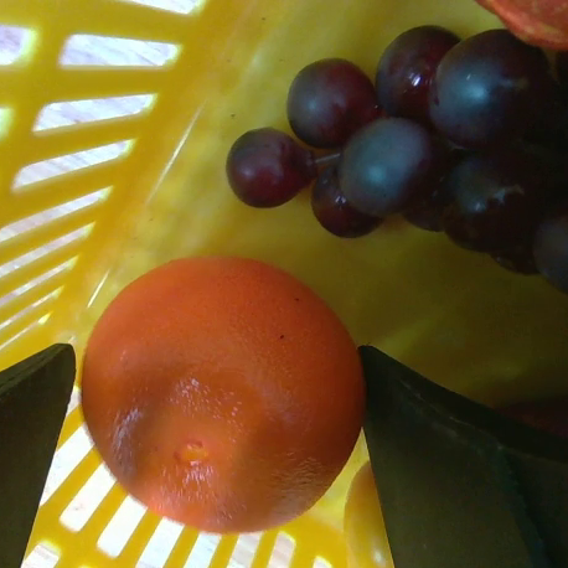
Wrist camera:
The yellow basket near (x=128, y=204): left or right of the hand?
Left

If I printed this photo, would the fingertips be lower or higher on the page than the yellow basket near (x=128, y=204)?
Lower

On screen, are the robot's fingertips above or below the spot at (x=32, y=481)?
Above

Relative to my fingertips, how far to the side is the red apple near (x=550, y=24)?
Right by 5.1cm

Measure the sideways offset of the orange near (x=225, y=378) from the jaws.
Right by 0.5cm

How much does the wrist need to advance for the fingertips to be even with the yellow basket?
3.7cm

